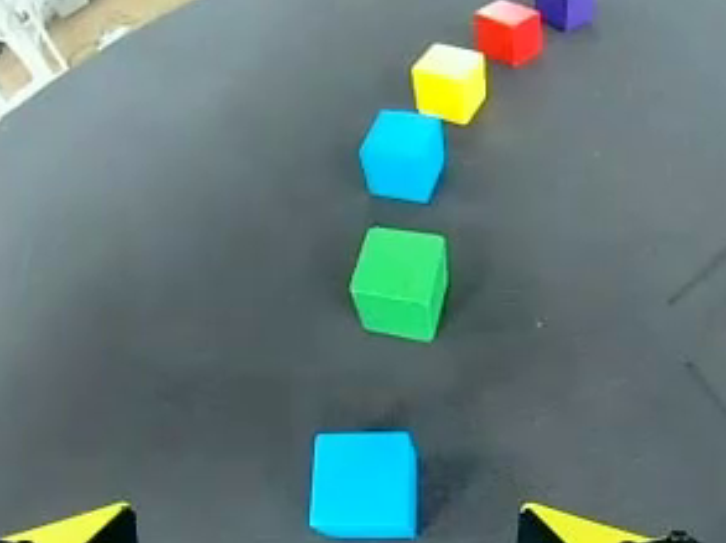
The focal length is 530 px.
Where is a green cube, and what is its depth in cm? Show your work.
Pixel: (397, 278)
Endpoints: (354, 274), (445, 290)
Span in pixels = sqrt((445 - 354)^2 + (290 - 274)^2) = 92 px
True span ≈ 3.3 cm
Distance = focal length * true span / span in pixels = 530 * 3.3 / 92 = 19.0 cm
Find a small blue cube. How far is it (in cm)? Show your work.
Pixel: (365, 472)
Endpoints: (313, 485), (417, 485)
Span in pixels = 417 - 313 = 104 px
True span ≈ 3.1 cm
Distance = focal length * true span / span in pixels = 530 * 3.1 / 104 = 15.8 cm
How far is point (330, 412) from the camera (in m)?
0.198
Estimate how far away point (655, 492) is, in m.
0.155
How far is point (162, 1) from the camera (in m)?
2.434
